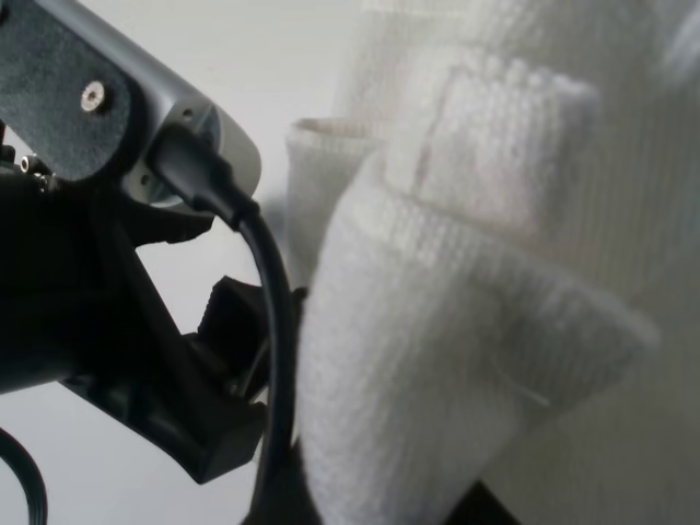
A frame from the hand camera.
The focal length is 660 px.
Query: Depth of pixel (329,83) from the viewer?
Result: about 10.8 in
Query: Give me the direct distance from pixel (396,72) to pixel (325,108).
Result: about 1.7 in
Query: Give me the depth of pixel (209,69).
Result: about 12.9 in
Query: Tell me the distance from the viewpoint to pixel (396,72).
Result: about 9.6 in
Query: Checking: how far is pixel (208,503) from my camera right now?
Result: about 12.6 in
Query: the camera and pixel (228,265) less than 30 in apart?
Result: yes
Query: What's the camera's distance to pixel (325,108)?
Result: about 10.8 in
Query: How far does the camera sit from pixel (24,399)?
Result: about 17.3 in
